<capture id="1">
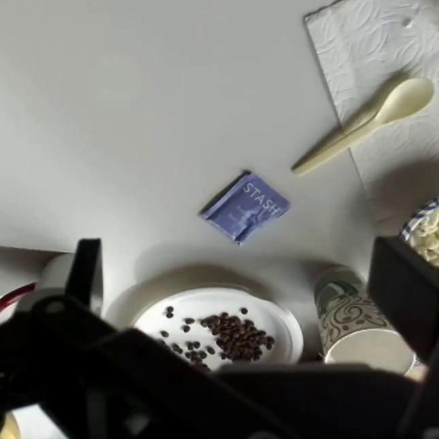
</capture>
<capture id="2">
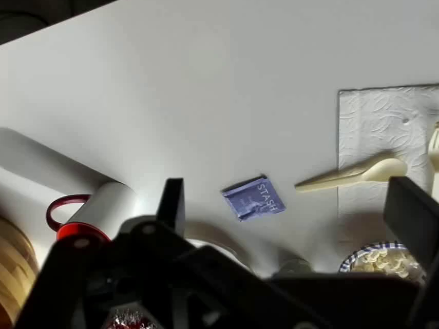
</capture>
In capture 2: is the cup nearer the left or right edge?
left

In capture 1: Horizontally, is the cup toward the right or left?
right

